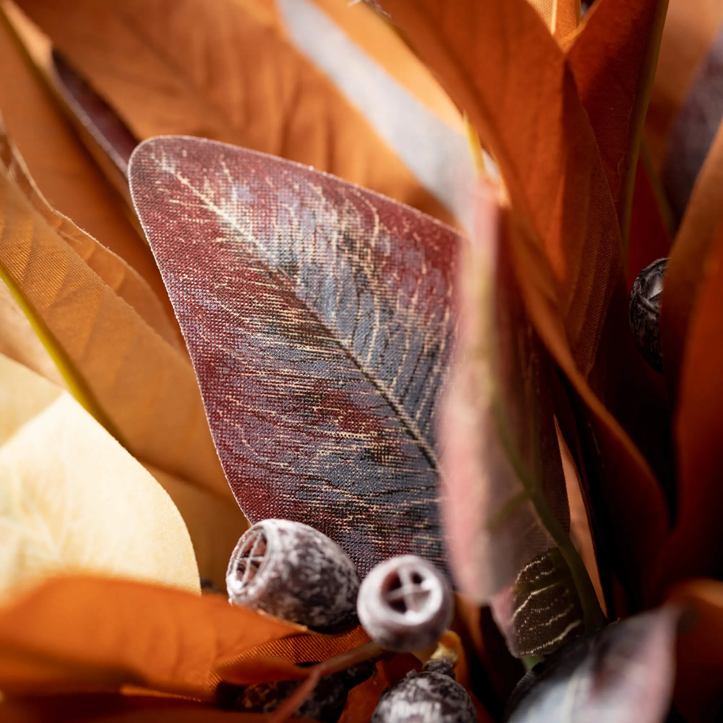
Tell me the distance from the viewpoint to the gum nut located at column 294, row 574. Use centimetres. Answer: 11.6 centimetres.
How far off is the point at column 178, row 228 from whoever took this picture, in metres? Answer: 0.131 metres.
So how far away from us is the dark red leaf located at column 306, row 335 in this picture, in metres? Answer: 0.128 metres.
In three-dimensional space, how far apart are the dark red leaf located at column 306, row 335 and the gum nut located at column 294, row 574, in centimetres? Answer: 2.9 centimetres.
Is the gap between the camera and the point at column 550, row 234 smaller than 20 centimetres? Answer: Yes.
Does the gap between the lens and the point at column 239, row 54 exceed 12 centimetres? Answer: Yes.
